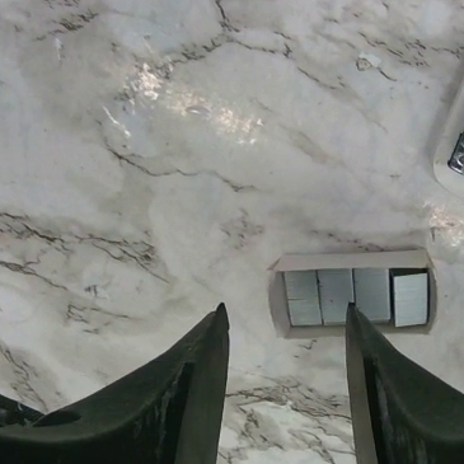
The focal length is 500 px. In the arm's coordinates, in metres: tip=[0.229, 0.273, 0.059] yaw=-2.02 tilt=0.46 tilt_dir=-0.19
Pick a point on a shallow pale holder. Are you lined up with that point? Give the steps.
Shallow pale holder: pixel (393, 259)
Where the gripper would land: (302, 267)
Gap right in the picture ≈ 0.032 m
Gap up in the picture ≈ 0.004 m
Picture right, in the arm's axes = (cos(yaw), sin(yaw)) = (cos(-2.02), sin(-2.02)) = (-0.434, -0.901)
Picture up, in the arm's axes = (-sin(yaw), cos(yaw)) = (0.901, -0.434)
Move = gap right · picture right + gap up · picture up = 0.032 · (-0.434, -0.901) + 0.004 · (0.901, -0.434) = (-0.010, -0.031) m
Target = tip + move = (0.229, 0.273) + (-0.010, -0.031) = (0.219, 0.242) m
Distance to move = √((-0.010)² + (-0.031)²) = 0.033 m
Lined up (within 0.02 m)? 0.033 ≥ 0.02, so no
